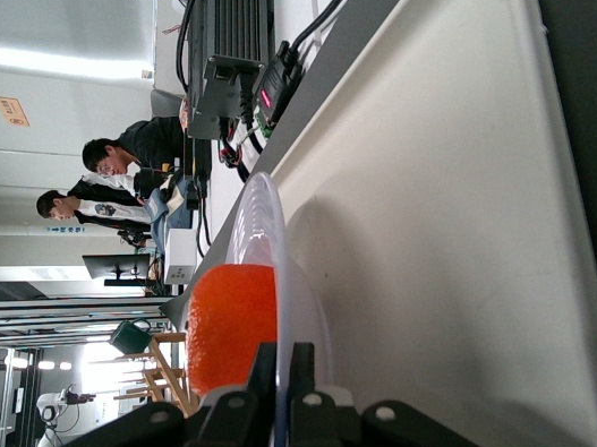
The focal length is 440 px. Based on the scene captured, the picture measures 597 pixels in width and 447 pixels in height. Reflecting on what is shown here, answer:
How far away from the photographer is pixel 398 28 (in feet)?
0.534

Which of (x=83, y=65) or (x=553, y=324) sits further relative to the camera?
(x=83, y=65)

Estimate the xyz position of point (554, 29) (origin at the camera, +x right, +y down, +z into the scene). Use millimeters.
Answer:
(65, -50, 109)

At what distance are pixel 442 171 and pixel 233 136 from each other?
1.364 feet

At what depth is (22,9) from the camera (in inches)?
108.58

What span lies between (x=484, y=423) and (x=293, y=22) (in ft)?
1.107

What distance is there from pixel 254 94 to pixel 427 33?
285 mm

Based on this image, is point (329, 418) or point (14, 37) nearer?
point (329, 418)

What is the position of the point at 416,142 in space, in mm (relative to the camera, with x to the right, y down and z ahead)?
(44, -31, 163)

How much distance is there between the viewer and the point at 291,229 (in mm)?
303

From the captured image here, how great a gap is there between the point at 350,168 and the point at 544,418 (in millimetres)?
138

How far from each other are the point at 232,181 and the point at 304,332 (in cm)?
44.9

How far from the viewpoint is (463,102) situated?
13.8cm

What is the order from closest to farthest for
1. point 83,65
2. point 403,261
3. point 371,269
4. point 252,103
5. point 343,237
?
point 403,261 < point 371,269 < point 343,237 < point 252,103 < point 83,65

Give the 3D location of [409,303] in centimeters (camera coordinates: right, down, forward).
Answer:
(4.2, 3.0, 16.4)

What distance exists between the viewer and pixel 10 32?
2891mm

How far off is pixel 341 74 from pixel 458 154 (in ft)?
0.396

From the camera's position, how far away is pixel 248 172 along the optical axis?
1.601 ft

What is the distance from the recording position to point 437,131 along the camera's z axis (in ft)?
0.497

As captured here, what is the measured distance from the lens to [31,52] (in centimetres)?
304.7

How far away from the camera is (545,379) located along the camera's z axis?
0.346 feet

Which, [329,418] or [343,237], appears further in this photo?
[343,237]

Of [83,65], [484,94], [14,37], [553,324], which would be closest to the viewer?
[553,324]
